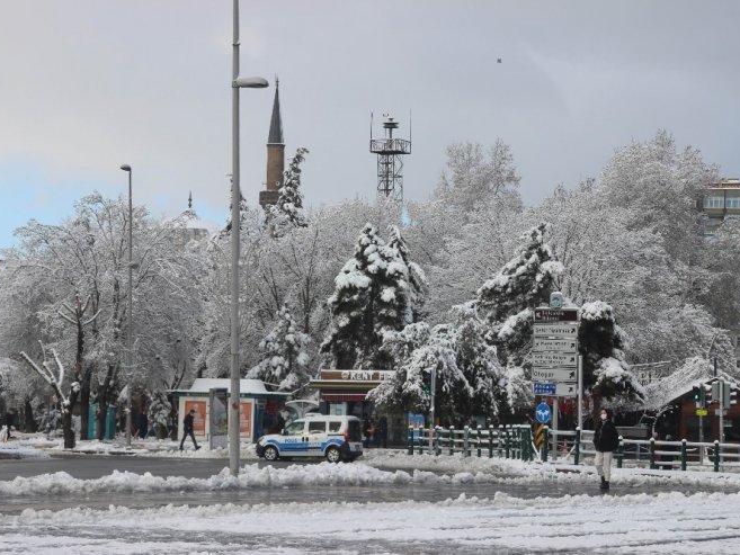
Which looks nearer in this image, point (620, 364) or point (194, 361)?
point (620, 364)

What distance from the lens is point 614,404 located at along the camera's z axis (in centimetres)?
5997

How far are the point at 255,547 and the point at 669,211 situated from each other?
220 ft

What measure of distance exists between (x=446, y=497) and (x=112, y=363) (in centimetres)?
4146

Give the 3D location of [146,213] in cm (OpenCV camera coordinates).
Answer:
(-1123, -323, 7237)

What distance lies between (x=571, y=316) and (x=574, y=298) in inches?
1132

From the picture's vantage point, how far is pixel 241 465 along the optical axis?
39054 mm

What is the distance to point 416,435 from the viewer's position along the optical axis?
53.2 metres

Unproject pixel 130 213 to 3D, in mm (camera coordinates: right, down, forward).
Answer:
(-9834, -2632, 58885)

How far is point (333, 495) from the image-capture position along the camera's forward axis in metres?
24.7

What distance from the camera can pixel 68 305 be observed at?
62.5 m

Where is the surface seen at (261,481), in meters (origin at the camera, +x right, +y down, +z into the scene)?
(-2.07, 3.90, 27.48)

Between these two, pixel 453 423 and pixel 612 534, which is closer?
pixel 612 534

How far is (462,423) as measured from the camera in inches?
2247

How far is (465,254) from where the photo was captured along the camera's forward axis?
74.9 m

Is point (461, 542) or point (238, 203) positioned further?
point (238, 203)

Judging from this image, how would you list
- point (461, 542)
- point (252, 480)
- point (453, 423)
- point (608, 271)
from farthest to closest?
1. point (608, 271)
2. point (453, 423)
3. point (252, 480)
4. point (461, 542)

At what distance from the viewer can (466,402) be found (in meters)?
56.1

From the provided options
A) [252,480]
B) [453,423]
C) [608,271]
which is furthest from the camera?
[608,271]

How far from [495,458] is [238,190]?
52.9ft

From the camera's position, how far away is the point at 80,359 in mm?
59546

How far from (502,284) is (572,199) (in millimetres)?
11698

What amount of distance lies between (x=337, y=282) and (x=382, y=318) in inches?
124
